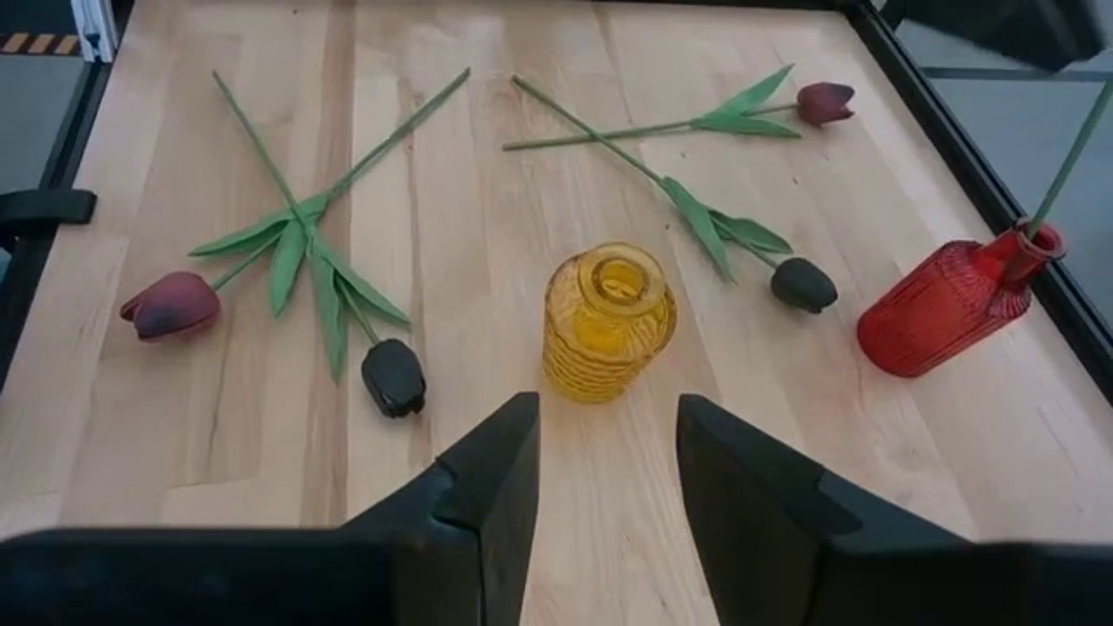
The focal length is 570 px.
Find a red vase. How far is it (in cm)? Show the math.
Position in the image: (964, 294)
Edge pixels: (936, 251), (986, 335)
Size in pixels = sqrt((986 - 936)^2 + (335 - 251)^2) = 98 px
Real size: about 5.9 cm
Distance from the camera = focal length * real size / size in pixels = 570 * 5.9 / 98 = 34.3 cm
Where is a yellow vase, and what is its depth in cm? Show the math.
Position in the image: (609, 296)
Edge pixels: (554, 276), (647, 362)
Size in pixels = sqrt((647 - 554)^2 + (362 - 276)^2) = 127 px
Real size: about 6.7 cm
Distance from the camera = focal length * real size / size in pixels = 570 * 6.7 / 127 = 30.1 cm
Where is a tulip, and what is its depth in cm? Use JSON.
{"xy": [825, 96], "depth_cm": 51.0}
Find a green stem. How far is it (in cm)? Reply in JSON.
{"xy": [519, 80], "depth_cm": 49.9}
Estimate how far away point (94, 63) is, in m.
0.446
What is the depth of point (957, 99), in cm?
209.4
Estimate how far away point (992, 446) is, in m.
0.381
